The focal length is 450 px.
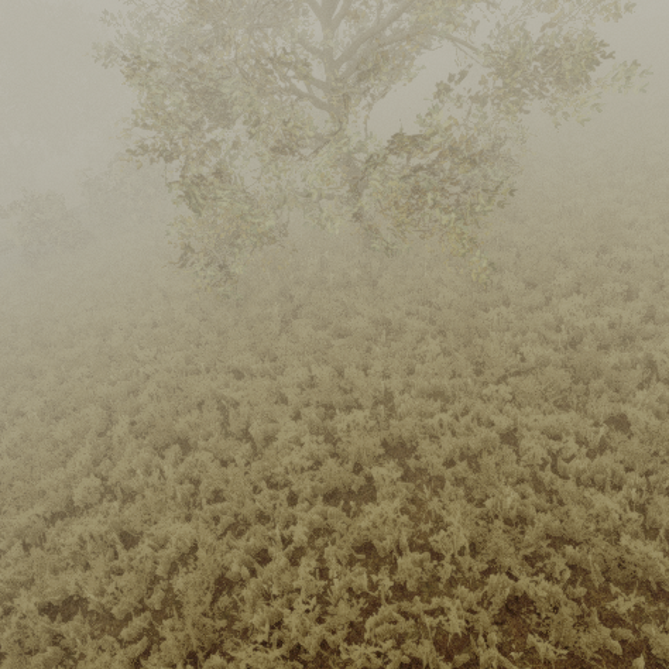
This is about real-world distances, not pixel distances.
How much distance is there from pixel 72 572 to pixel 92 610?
2.15 ft

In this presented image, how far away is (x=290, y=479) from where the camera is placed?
7.83 m

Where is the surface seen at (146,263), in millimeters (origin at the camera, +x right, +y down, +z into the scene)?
(-7206, -2745, 16846)

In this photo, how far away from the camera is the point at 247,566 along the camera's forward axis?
6957 millimetres

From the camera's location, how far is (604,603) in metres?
5.71

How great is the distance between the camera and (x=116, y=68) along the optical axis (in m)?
34.5

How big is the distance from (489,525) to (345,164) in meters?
7.34

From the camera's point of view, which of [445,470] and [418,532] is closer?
[418,532]

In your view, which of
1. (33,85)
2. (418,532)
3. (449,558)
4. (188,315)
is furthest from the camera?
(33,85)

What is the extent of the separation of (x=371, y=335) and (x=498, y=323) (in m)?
2.85

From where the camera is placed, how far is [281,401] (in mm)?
9733

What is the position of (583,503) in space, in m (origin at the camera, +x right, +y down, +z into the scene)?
(3.44, 2.32, 6.56)

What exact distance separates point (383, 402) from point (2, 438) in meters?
8.18

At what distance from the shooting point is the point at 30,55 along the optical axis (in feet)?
95.9

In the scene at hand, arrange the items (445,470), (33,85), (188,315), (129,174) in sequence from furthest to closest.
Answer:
(33,85) → (129,174) → (188,315) → (445,470)

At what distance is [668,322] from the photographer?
9244mm

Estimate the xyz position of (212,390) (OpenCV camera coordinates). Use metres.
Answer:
(-2.72, 1.21, 10.03)

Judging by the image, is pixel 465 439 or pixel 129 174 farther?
pixel 129 174

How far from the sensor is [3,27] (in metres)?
30.5

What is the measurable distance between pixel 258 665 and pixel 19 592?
14.6ft

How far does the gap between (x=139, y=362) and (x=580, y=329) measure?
35.2 ft

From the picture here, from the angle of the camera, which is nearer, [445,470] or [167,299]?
[445,470]

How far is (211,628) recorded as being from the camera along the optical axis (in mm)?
6015
